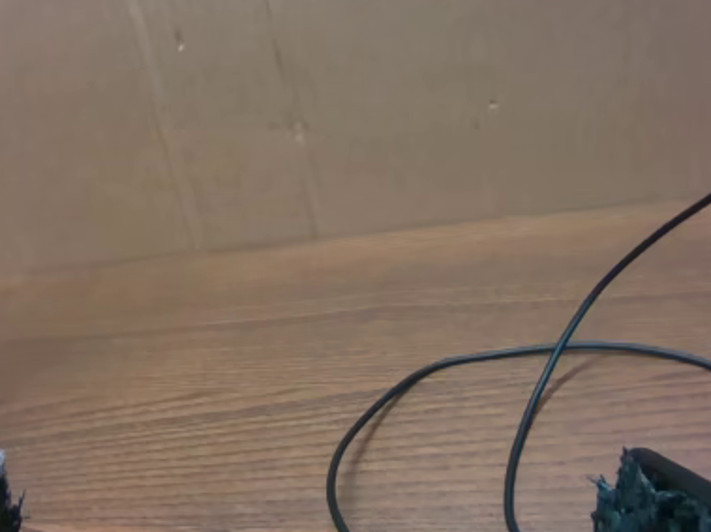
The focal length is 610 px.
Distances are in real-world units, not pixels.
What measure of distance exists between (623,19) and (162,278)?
501 millimetres

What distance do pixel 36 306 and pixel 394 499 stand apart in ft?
1.590

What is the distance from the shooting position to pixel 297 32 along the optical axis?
568 mm

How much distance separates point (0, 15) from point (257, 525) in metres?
0.574

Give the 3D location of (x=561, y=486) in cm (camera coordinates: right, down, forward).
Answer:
(10.5, 11.3, 31.8)

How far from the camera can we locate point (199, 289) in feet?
1.965

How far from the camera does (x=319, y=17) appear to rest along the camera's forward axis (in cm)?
55.9

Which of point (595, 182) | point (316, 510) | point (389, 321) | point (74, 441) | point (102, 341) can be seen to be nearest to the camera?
point (316, 510)

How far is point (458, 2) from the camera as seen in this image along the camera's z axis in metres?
0.536

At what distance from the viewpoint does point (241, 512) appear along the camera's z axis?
338mm

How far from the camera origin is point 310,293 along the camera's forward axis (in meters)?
0.552

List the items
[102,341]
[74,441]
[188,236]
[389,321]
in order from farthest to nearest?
[188,236] > [102,341] > [389,321] > [74,441]

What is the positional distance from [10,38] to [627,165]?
2.067 feet

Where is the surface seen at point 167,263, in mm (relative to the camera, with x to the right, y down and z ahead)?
(-211, -3, 674)

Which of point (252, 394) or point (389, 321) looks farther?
point (389, 321)

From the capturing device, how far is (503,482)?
0.327 meters

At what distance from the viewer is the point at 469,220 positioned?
62.4 cm

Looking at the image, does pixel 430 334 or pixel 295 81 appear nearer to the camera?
pixel 430 334

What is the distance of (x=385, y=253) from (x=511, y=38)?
225 millimetres

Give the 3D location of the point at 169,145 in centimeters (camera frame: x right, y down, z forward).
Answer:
(-19.8, -12.9, 63.6)

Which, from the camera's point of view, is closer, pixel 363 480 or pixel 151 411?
pixel 363 480

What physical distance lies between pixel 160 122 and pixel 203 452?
0.377 meters

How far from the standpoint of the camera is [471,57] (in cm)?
55.4
